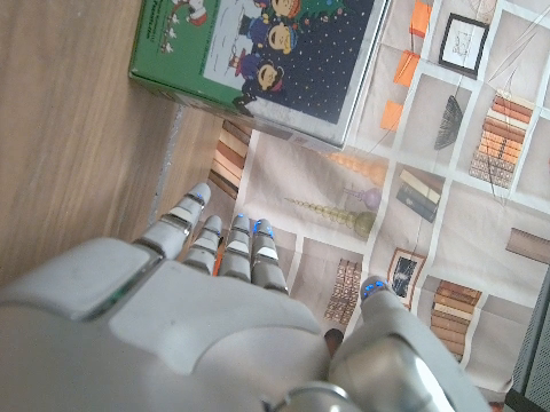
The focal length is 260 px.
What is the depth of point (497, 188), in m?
0.584
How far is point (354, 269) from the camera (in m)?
0.573
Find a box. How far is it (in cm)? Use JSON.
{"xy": [261, 61], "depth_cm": 17.0}
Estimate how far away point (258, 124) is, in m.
0.189
